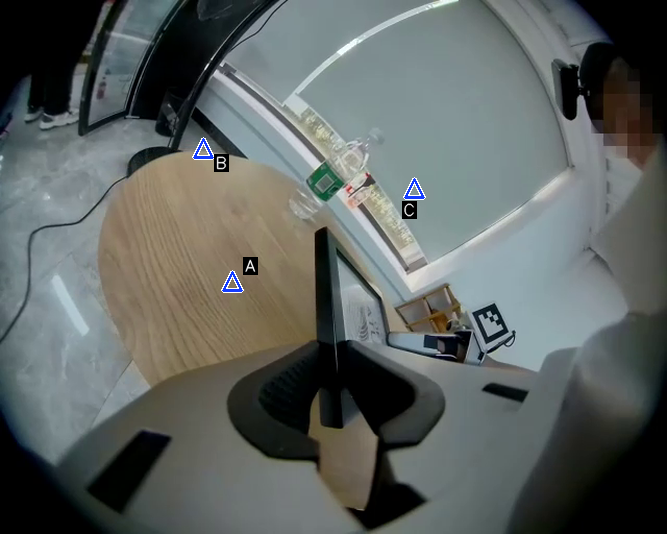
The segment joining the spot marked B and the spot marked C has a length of 1.62 metres.
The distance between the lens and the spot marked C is 1.08 metres.
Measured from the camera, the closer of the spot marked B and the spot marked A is the spot marked A.
